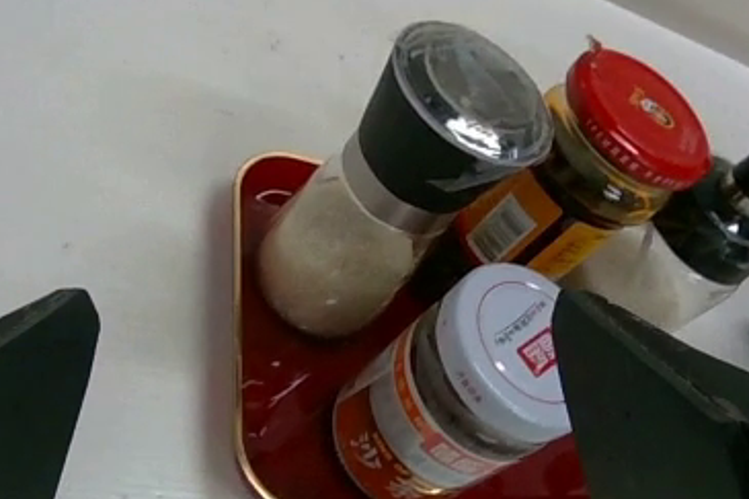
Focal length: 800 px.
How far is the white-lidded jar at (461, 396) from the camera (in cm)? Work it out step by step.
True size: about 5.7 cm
Endpoints: (417, 320), (502, 467)
Size in pixels = sqrt((502 - 417)^2 + (467 - 320)^2) = 170 px
Depth = focal length * true size / size in pixels = 800 * 5.7 / 170 = 26.8 cm
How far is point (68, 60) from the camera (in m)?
0.372
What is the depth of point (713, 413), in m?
0.087
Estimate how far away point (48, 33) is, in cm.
37.6
